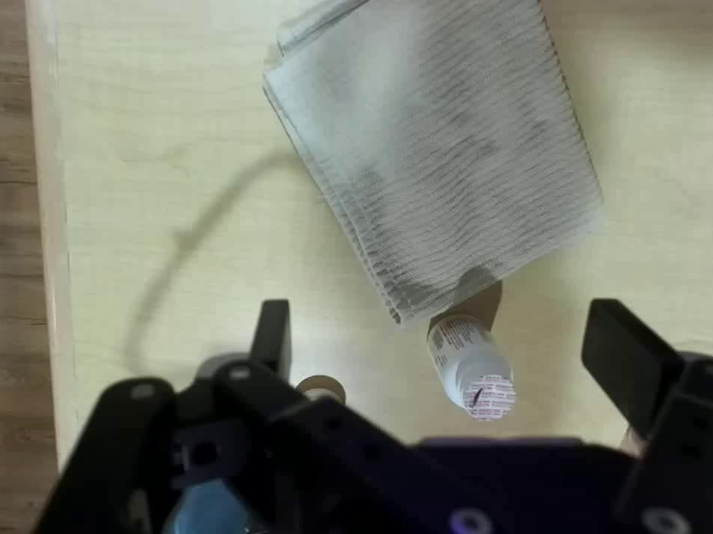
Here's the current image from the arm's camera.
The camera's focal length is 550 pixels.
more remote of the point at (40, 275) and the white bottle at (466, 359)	The point at (40, 275).
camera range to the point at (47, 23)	14 inches.
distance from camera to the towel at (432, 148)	15 inches.
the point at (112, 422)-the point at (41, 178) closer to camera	The point at (112, 422).
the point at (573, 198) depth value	16 inches.
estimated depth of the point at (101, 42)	14 inches.
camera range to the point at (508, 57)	15 inches.
